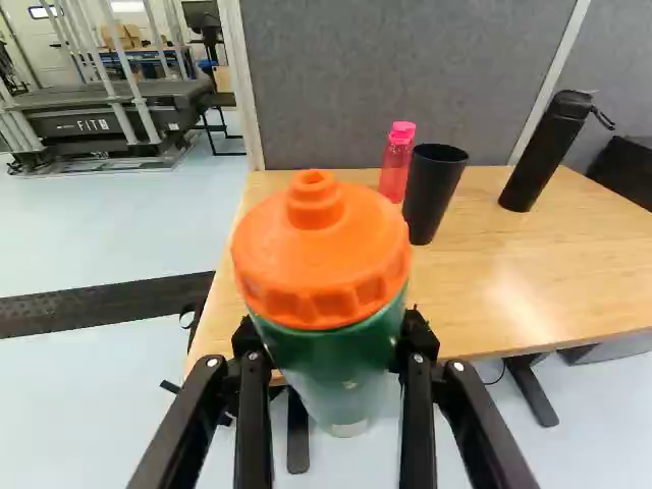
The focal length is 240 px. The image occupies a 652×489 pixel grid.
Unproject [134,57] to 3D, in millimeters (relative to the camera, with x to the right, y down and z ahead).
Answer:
(-3331, -3277, 3884)

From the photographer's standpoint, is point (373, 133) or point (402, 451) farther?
point (373, 133)

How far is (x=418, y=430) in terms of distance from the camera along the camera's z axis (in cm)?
9.1

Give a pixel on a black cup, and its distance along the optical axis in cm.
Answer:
[434, 194], 39.8 cm

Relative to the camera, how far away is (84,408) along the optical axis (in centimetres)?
84.0

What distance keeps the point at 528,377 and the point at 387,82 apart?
115.4 centimetres

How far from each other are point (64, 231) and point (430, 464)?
242.1cm

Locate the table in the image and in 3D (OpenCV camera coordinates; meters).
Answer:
(508, 296), at (0.278, 0.068, 0.383)

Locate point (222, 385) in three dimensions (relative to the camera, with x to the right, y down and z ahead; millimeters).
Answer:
(-53, 62, 113)

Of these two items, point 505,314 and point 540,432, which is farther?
point 540,432

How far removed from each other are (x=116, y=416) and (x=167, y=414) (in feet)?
3.751

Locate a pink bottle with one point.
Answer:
[394, 169]

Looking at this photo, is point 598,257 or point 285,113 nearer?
point 598,257

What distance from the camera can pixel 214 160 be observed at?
2.586 metres

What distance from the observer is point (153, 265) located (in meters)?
1.389

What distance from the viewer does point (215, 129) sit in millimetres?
3262

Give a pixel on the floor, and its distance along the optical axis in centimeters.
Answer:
(103, 409), 84.2 centimeters

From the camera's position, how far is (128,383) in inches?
35.93

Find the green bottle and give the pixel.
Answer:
(336, 357)

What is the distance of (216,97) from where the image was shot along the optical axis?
2.521 m

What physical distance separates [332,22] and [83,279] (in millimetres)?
1688

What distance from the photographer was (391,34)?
1.881 ft
